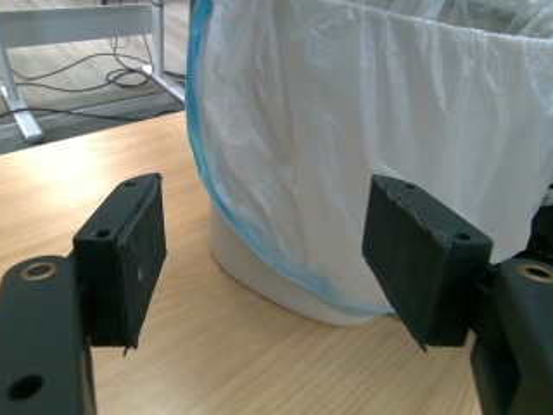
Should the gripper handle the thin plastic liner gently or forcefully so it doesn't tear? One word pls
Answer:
Gently
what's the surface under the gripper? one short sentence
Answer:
It's a light wood-grain tabletop.
What's the distance from my viewpoint to the white bag near (394,130) in inches? Round it.
Answer:
7
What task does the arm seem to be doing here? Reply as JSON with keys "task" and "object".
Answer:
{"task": "approaching the bin with open jaws, possibly to handle its liner", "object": "white bin with a plastic liner"}
